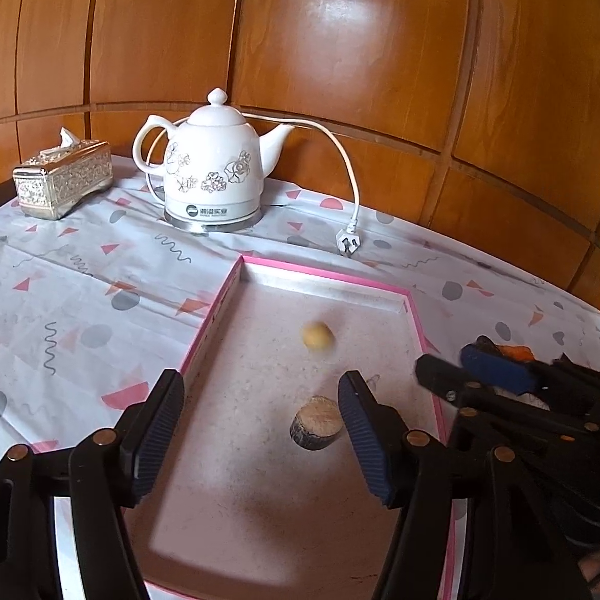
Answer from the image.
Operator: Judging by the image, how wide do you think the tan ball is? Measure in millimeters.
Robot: 30 millimetres.
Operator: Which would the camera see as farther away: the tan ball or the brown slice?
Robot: The tan ball.
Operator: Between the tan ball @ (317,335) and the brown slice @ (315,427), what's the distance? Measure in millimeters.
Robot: 107 millimetres.
